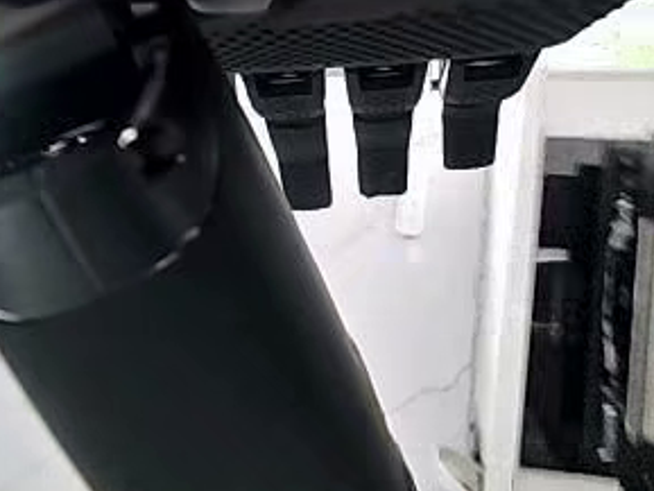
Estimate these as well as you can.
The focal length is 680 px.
Q: Depth of the point at [59, 227] from the viewer? Use mm.
A: 60 millimetres
Q: Using depth, how far is the point at [532, 340] from the point at [648, 213]? Use mm.
A: 261 millimetres
Q: Could you estimate how far the point at [12, 281] is from the camera? Use mm.
A: 62 millimetres
Q: I want to know how far the point at [607, 397] is from the camera. Use mm.
A: 1089 millimetres
Q: Looking at this photo, what's the depth of the point at [648, 213]? Use mm.
A: 1072 millimetres
Q: Depth estimate for the point at [100, 360], please. Use mm.
A: 65 millimetres
Q: Which is farther away in this picture, the point at [532, 340] or the point at [388, 451]?
A: the point at [532, 340]
